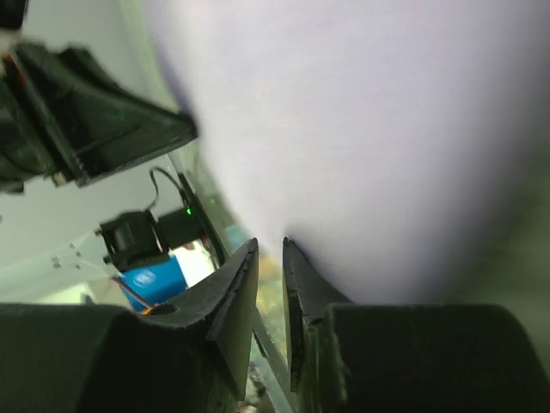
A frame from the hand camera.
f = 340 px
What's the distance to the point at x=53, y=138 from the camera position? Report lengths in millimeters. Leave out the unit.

232

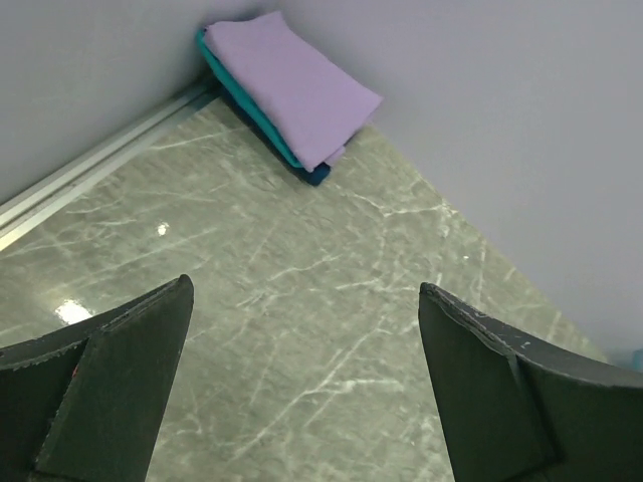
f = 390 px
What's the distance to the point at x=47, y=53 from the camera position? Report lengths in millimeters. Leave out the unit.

319

